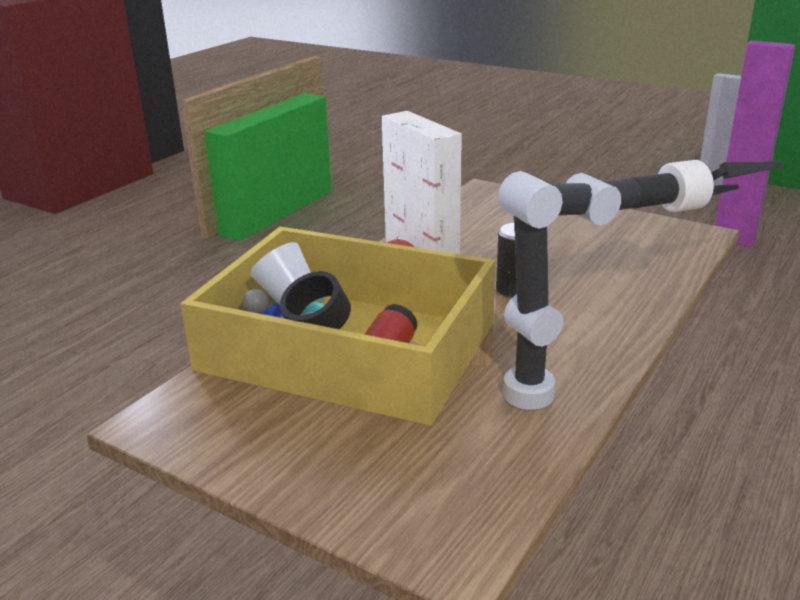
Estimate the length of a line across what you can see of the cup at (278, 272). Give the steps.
Actual span ≈ 8.2 cm
Edge pixels: (264, 287), (300, 251)
Apparent span = sqrt((300 - 264)^2 + (287 - 251)^2) = 51 px
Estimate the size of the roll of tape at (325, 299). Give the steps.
Actual span ≈ 10.2 cm
Edge pixels: (284, 291), (350, 304)
Apparent span = sqrt((350 - 284)^2 + (304 - 291)^2) = 67 px
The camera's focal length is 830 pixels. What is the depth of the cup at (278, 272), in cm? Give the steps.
Depth = focal length * actual span / apparent span = 830 * 8.2 / 51 = 133.5 cm
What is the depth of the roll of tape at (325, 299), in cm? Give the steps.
Depth = focal length * actual span / apparent span = 830 * 10.2 / 67 = 126.4 cm
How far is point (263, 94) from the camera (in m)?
3.608
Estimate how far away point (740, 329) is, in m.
2.804
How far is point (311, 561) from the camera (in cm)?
194.0
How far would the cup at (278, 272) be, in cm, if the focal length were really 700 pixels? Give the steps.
Depth = focal length * actual span / apparent span = 700 * 8.2 / 51 = 112.5 cm
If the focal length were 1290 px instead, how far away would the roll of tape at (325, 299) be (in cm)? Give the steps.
Depth = focal length * actual span / apparent span = 1290 * 10.2 / 67 = 196.4 cm
